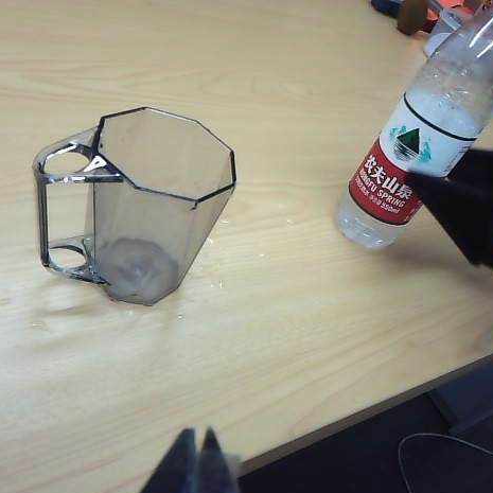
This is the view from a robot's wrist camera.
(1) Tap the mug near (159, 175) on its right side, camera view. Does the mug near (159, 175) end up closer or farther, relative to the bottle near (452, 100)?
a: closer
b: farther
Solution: b: farther
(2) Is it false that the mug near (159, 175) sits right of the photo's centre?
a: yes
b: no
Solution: a: yes
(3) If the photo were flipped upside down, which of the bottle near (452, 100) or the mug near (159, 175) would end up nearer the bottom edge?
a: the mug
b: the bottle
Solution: b: the bottle
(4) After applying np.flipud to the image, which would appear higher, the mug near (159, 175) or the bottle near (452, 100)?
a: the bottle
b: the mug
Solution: b: the mug
